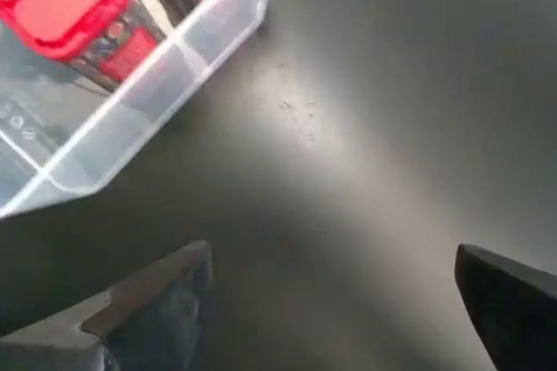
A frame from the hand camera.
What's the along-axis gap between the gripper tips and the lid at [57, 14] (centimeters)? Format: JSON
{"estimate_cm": 6.1}
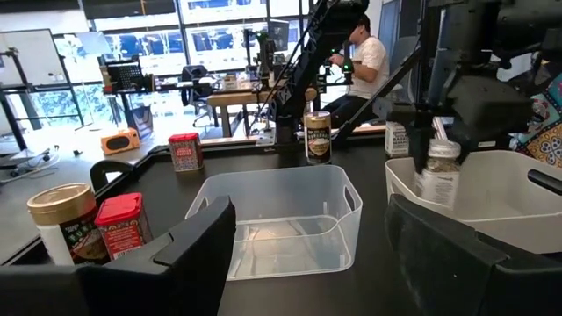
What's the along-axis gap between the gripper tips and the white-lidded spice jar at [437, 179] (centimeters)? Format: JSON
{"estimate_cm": 20.1}
